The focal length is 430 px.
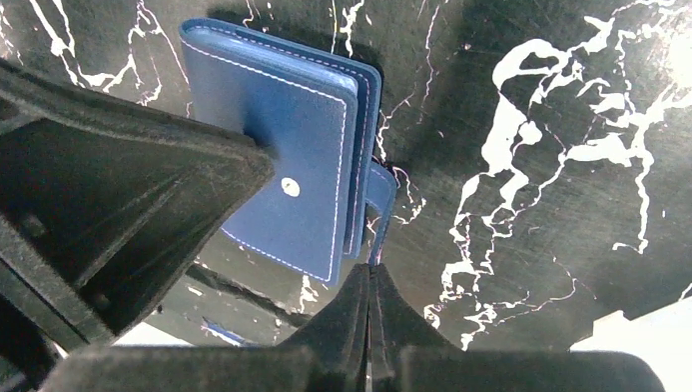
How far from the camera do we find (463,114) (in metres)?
0.15

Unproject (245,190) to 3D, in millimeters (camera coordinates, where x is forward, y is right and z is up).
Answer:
(159, -36, 2)

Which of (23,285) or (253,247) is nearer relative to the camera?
(23,285)

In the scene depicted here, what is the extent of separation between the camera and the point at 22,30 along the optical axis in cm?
22.1

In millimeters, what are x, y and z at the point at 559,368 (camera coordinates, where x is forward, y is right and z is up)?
(31, 16, -13)

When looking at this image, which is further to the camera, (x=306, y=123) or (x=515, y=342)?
(x=515, y=342)

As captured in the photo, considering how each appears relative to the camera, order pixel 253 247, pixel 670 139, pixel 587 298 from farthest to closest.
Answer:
pixel 253 247
pixel 587 298
pixel 670 139

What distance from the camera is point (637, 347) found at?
166 millimetres

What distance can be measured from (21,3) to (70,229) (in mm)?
153

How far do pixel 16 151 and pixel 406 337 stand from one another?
0.09 metres

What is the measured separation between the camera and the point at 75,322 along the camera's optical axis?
111mm

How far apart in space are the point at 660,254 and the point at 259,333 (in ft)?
0.95

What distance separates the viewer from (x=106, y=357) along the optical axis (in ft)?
0.11

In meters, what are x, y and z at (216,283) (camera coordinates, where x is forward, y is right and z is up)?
(0.326, -0.096, -0.065)

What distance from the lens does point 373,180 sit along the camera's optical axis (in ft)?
0.60

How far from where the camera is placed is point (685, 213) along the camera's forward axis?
0.447 ft

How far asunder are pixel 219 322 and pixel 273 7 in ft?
0.94

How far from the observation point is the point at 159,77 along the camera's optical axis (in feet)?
0.66

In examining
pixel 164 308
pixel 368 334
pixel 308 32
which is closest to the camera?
pixel 368 334

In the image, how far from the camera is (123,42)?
19.7 cm

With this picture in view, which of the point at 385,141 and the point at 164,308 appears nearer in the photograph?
the point at 385,141

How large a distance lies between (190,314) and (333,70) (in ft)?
0.99
